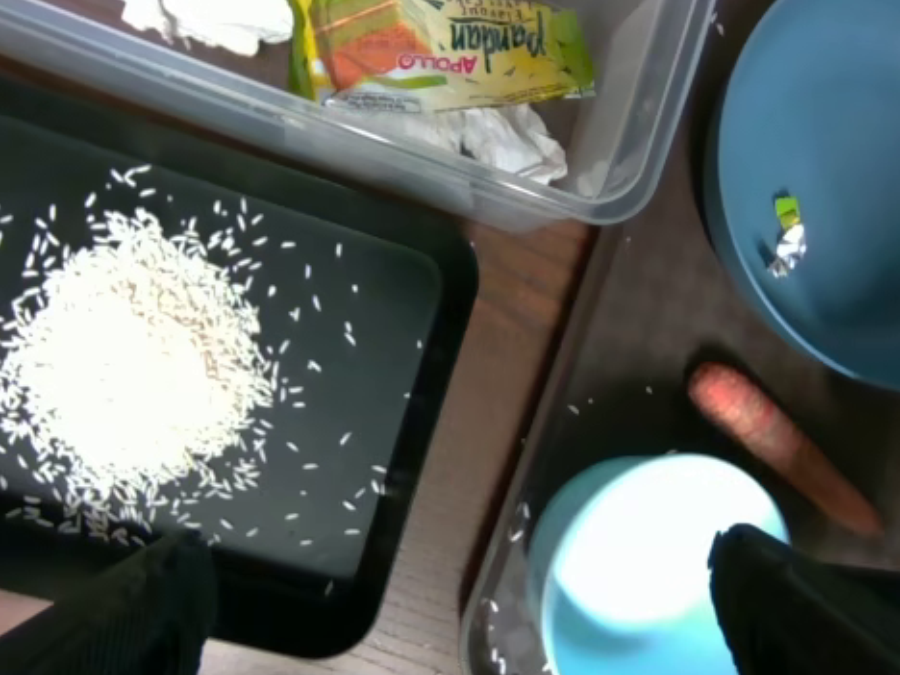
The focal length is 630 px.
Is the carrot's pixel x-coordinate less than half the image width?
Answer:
No.
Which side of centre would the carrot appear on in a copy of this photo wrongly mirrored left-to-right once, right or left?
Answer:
Left.
